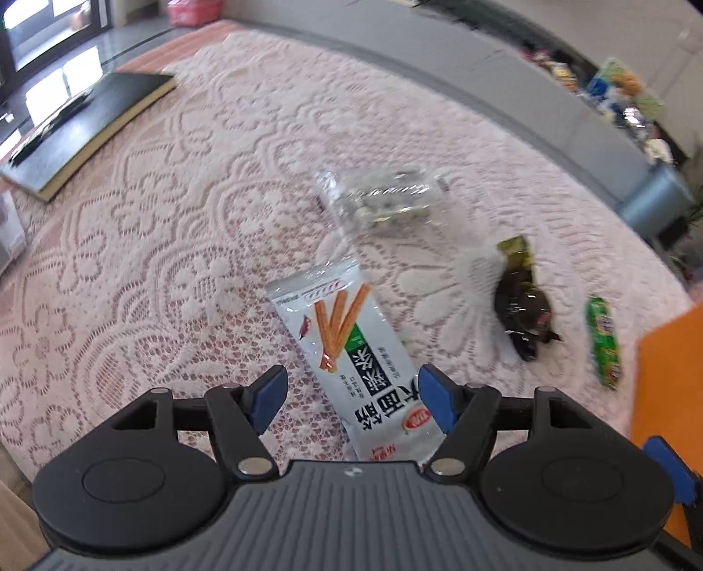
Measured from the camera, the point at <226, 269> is 0.200 m away.
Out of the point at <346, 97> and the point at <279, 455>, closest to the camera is the point at <279, 455>.
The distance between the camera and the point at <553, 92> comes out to 1.047 m.
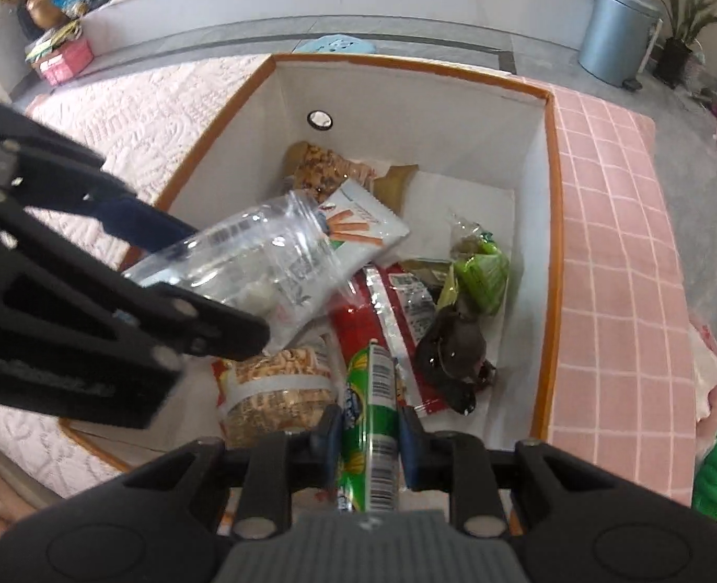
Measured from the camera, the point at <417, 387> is 0.235 m away.
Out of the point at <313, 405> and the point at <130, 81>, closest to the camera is the point at <313, 405>.
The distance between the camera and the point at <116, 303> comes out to 0.078 m.
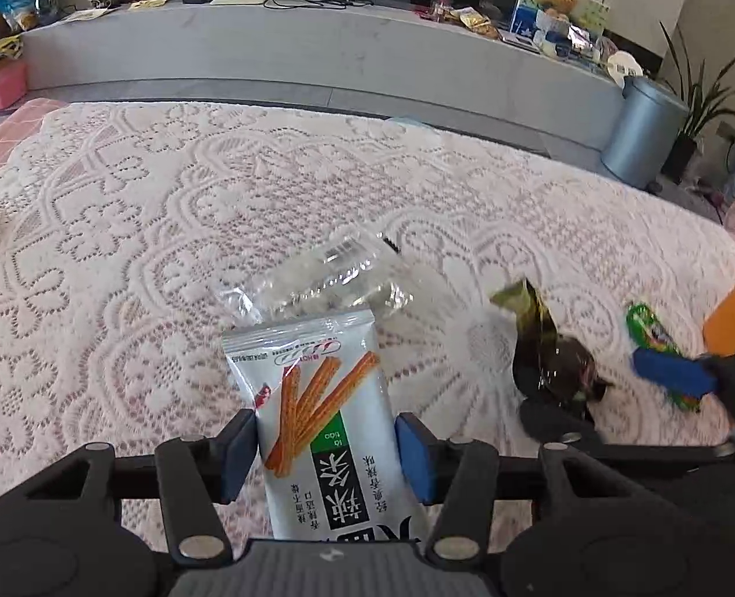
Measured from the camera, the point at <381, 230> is 0.298 m away.
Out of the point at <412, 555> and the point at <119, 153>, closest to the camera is the point at <412, 555>.
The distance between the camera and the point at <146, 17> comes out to 1.213 m.
